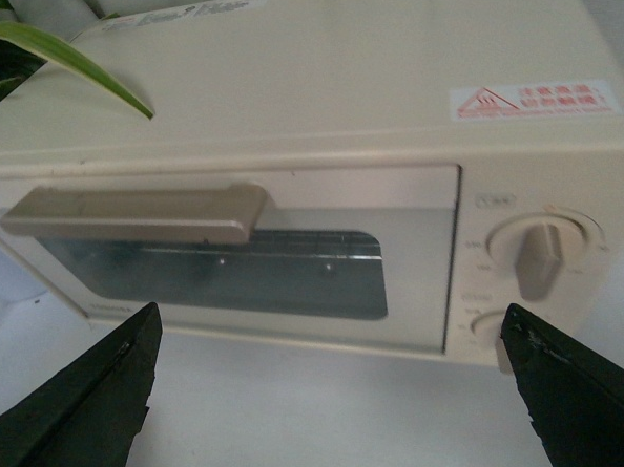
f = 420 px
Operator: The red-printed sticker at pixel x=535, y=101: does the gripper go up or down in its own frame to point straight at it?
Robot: Up
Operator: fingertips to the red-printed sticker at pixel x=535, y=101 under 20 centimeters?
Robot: Yes
